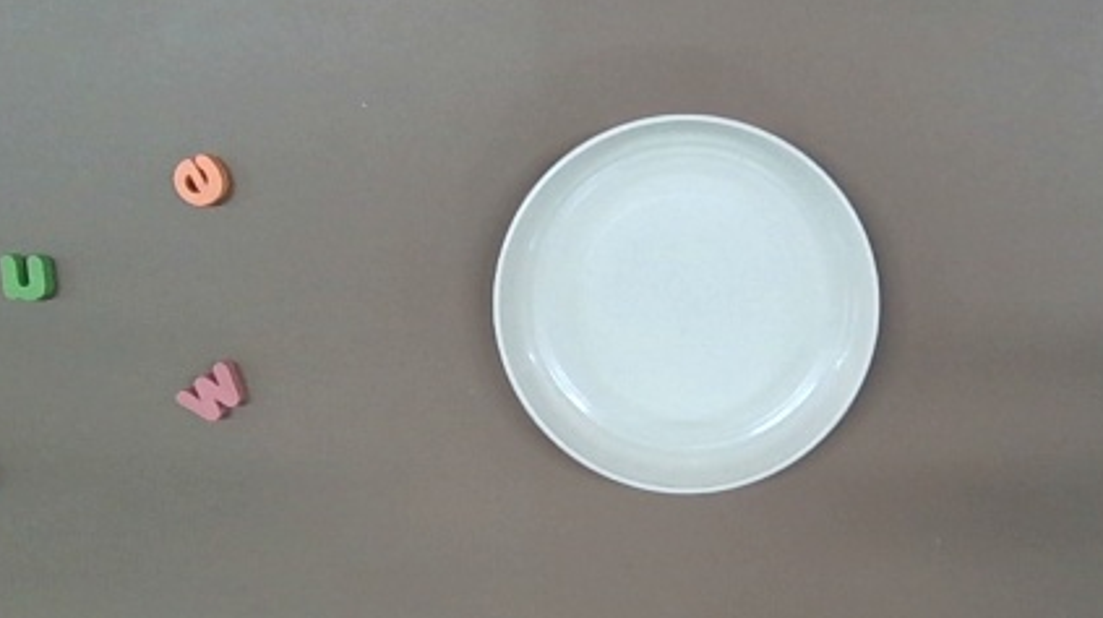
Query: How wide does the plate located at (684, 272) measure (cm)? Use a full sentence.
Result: The span of the plate located at (684, 272) from edge to edge is 19.7 centimeters.
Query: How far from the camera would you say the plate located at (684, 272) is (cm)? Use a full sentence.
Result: Along the camera's viewing axis, the plate located at (684, 272) is 53.4 centimeters out.
